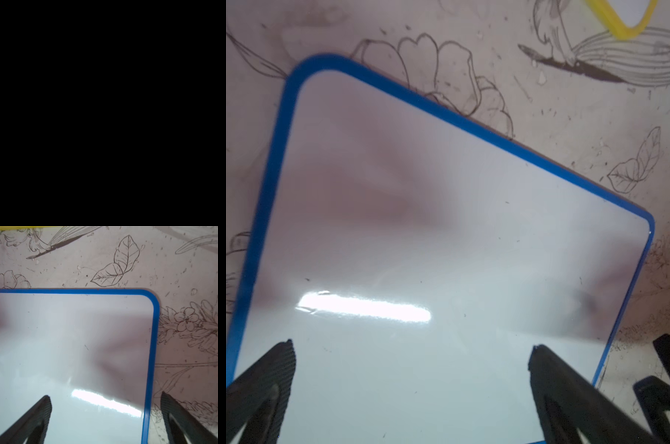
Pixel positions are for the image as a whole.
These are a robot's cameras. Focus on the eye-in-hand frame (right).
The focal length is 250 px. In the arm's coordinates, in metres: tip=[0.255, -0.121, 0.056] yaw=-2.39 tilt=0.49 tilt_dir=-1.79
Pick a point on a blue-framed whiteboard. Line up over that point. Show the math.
Blue-framed whiteboard: pixel (434, 249)
Going straight down, the gripper lands at: (379, 298)
Error right in the picture ~ 0.033 m
Error up in the picture ~ 0.022 m
Picture right, in the arm's axes = (cos(yaw), sin(yaw)) = (cos(-2.39), sin(-2.39)) = (-0.731, -0.683)
Picture up, in the arm's axes = (-sin(yaw), cos(yaw)) = (0.683, -0.731)
Move = error right * picture right + error up * picture up = 0.033 * (-0.731, -0.683) + 0.022 * (0.683, -0.731) = (-0.009, -0.039) m
New position = tip + move = (0.255, -0.121) + (-0.009, -0.039) = (0.246, -0.160) m
Length of the move = sqrt((-0.009)**2 + (-0.039)**2) = 0.040 m
Already lined up (within 0.02 m)? 0.040 >= 0.02, so no
